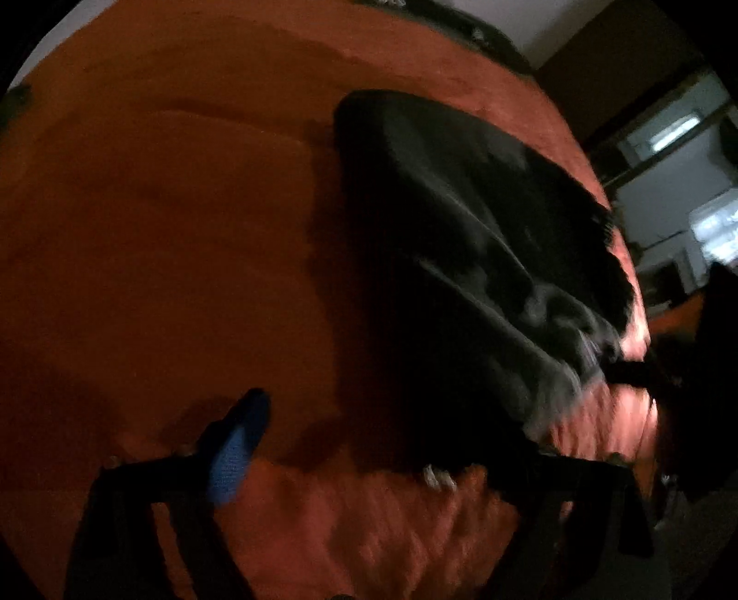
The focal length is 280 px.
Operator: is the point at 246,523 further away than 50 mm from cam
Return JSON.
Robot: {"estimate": true}
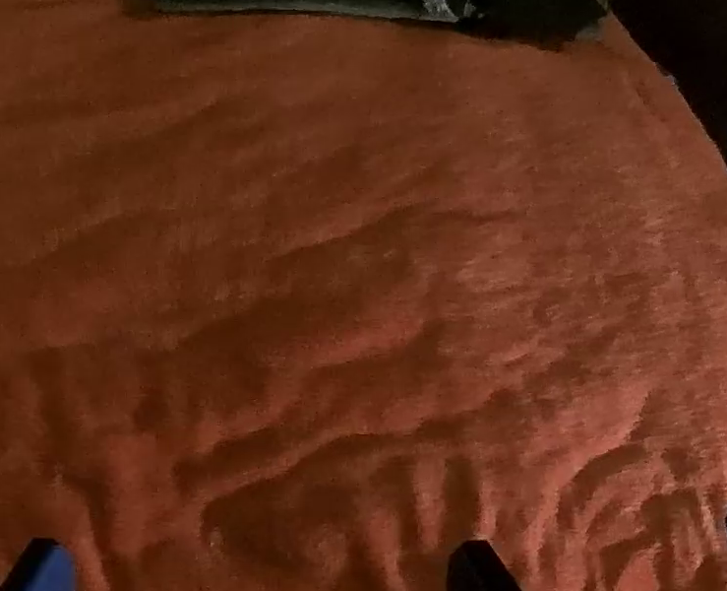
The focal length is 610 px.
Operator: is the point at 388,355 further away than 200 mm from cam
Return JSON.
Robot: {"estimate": true}
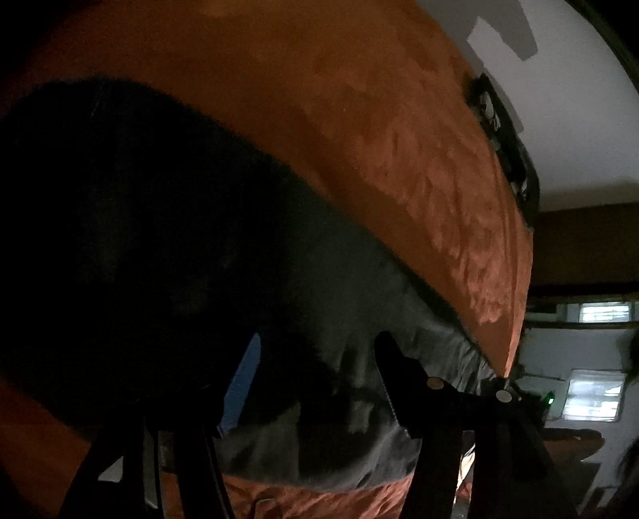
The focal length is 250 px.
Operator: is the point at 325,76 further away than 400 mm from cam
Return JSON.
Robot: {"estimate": false}
